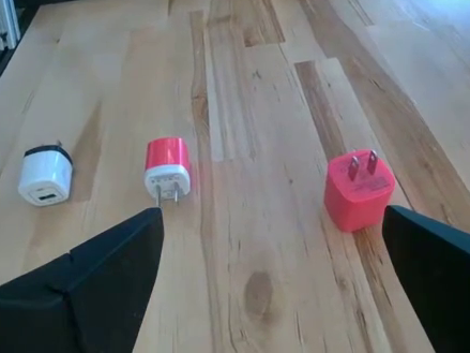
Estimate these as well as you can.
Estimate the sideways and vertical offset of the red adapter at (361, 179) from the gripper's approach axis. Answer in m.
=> Go 0.057 meters right and 0.028 meters down.
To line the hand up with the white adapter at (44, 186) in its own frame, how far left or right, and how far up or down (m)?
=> You'd move 0.156 meters left and 0.048 meters down.
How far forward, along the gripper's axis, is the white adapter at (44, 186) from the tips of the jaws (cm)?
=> About 12.7 centimeters, forward only.
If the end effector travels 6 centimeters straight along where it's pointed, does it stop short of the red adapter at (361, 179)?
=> yes
